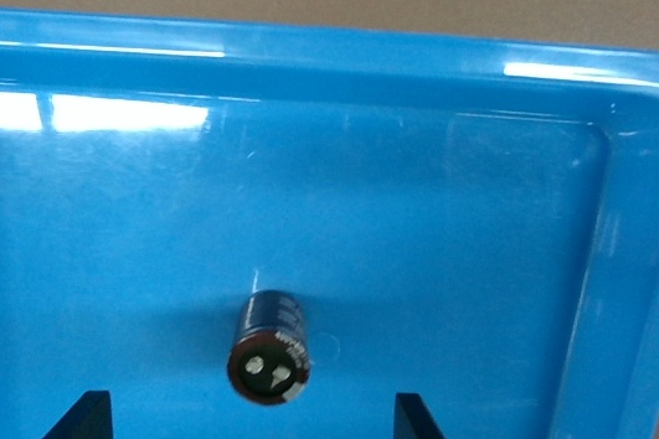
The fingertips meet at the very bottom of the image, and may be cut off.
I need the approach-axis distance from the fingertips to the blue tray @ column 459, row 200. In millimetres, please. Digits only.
49

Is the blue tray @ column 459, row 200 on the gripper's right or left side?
right

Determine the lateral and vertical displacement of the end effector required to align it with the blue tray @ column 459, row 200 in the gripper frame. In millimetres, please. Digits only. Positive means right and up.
86, 75

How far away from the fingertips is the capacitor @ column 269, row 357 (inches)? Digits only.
0.9

